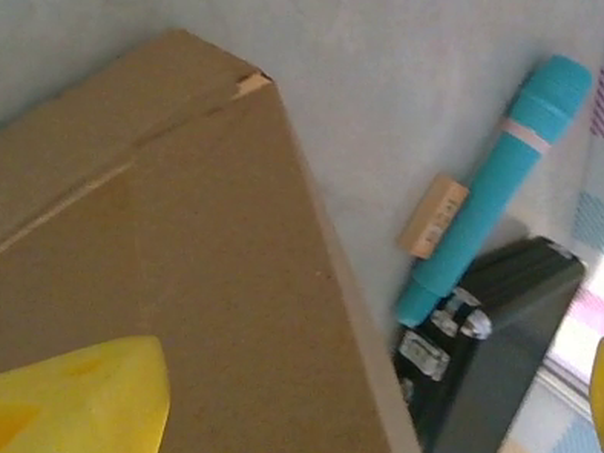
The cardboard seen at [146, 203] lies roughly 4 inches from the fingertips.
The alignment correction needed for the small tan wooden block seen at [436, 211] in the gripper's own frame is 2 inches right and 6 inches down.
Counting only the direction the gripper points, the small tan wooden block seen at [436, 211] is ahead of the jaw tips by 12 inches.
